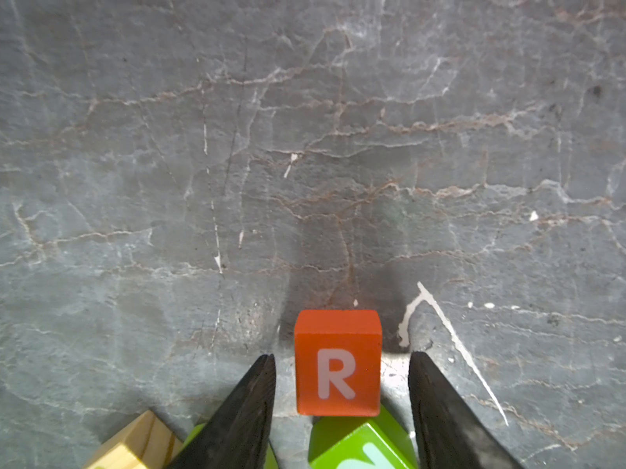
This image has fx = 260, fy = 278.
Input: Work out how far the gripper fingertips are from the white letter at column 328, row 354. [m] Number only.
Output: 0.017
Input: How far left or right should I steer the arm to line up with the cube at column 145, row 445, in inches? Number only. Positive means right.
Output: -3.0
